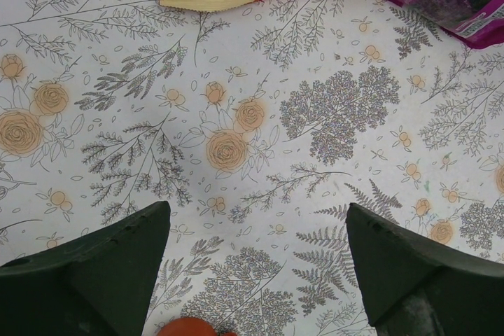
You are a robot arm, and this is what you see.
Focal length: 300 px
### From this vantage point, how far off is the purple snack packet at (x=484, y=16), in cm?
around 27.3 cm

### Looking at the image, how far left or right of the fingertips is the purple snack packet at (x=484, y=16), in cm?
right: 20.7 cm

